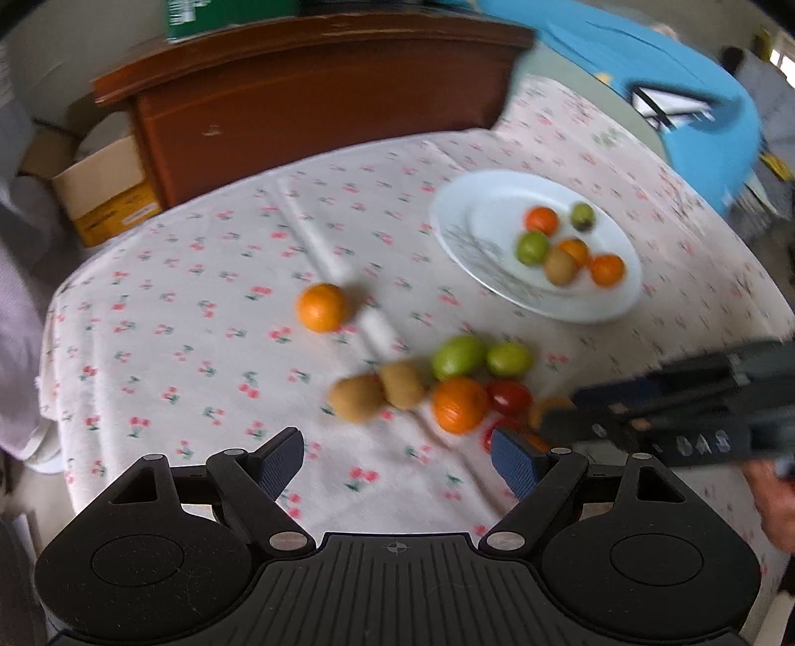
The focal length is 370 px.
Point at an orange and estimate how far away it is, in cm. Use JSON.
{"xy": [459, 404], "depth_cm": 19.5}
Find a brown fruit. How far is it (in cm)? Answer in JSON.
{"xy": [404, 389], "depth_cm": 20.6}
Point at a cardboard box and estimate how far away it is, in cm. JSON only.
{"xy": [106, 194], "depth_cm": 33.4}
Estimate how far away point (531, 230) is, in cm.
28.0
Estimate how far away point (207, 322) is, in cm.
24.3
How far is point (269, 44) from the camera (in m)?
0.224
